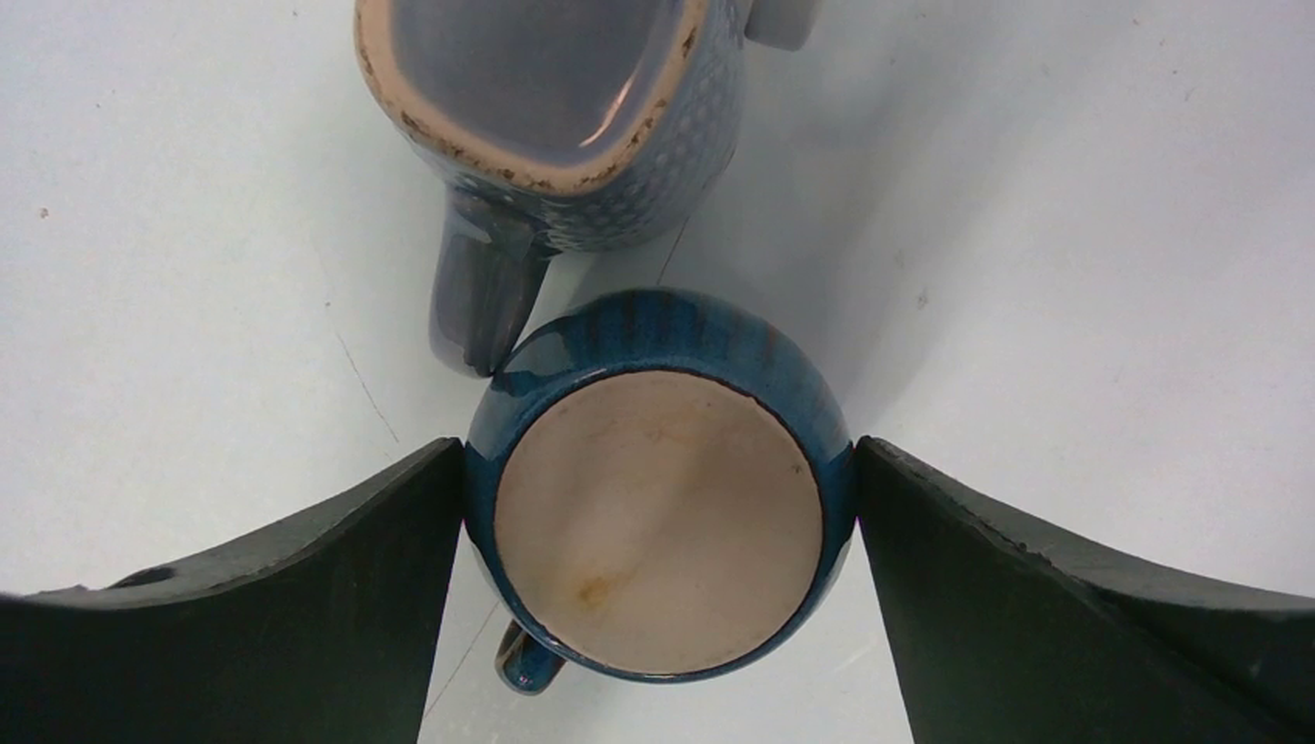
Input: how wide the dark blue mug at pixel 659,520 is? Use centimeters. No need to be exact.
Output: 8 centimetres
Input: the depth at the grey-blue textured mug at pixel 543,93? Use centimeters. No need to be exact.
Output: 9 centimetres
Input: How far do you reckon the grey-blue textured mug at pixel 543,93 is from the dark blue mug at pixel 659,520? Use centimeters. No need to be exact.
Output: 8 centimetres
Input: Tell me the distance from the camera to the dark blue mug at pixel 659,520. Use centimeters. No need to be exact.
Output: 12 centimetres
